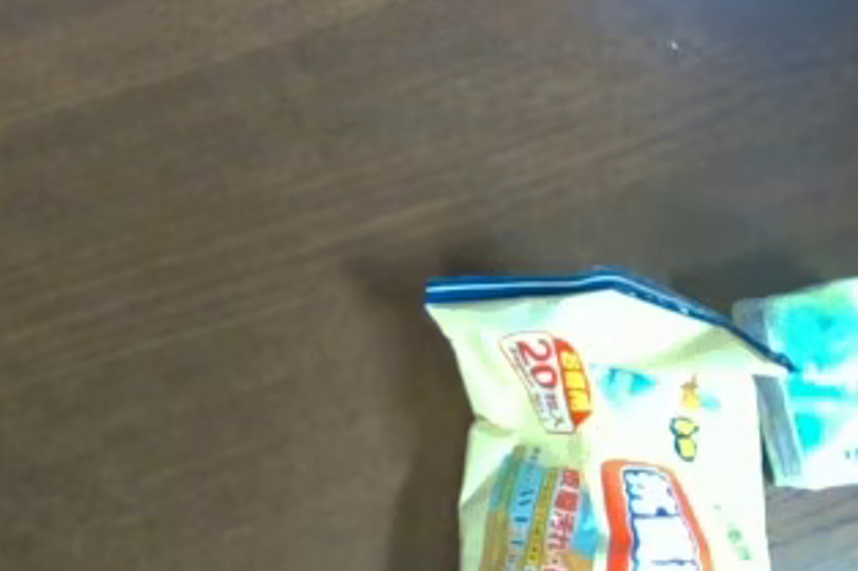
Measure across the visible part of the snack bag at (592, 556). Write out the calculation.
Physical size: about 10.7 cm
Edge pixels: (463, 558), (766, 555)
Size in the image = sqrt((766 - 463)^2 + (558 - 555)^2) = 303 px
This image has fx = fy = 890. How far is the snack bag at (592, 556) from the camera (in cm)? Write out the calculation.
Distance = focal length * physical size / size in the image = 890 * 10.7 / 303 = 31.4 cm
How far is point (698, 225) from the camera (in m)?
0.368
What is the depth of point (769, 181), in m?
0.372
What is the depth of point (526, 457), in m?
0.328
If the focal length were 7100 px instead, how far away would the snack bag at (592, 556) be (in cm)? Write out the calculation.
Distance = focal length * physical size / size in the image = 7100 * 10.7 / 303 = 250.7 cm
